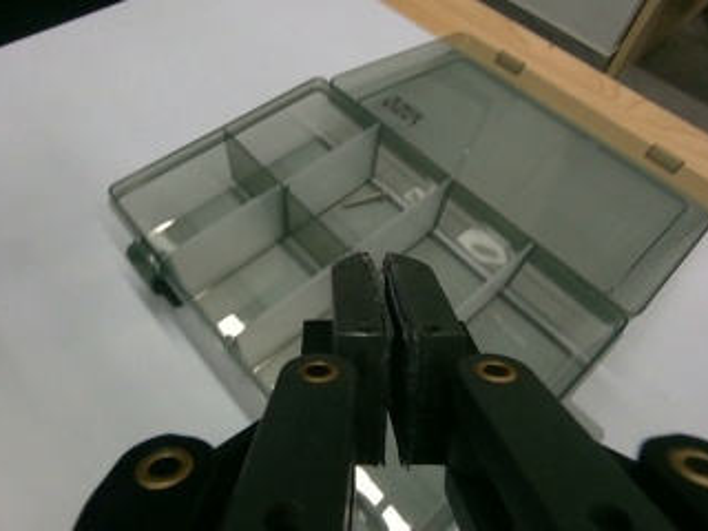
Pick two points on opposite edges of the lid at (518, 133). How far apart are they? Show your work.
True size ≈ 20.0 cm
Edge pixels: (409, 52), (682, 256)
Size in pixels = √((682 - 409)² + (256 - 52)²) = 341 px
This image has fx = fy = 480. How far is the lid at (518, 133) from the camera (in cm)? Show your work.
Distance = focal length · true size / size in pixels = 480 · 20.0 / 341 = 28.2 cm
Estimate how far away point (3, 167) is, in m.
0.28
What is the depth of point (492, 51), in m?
0.34
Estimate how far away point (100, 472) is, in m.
0.19
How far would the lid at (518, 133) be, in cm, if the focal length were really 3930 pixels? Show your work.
Distance = focal length · true size / size in pixels = 3930 · 20.0 / 341 = 230.5 cm
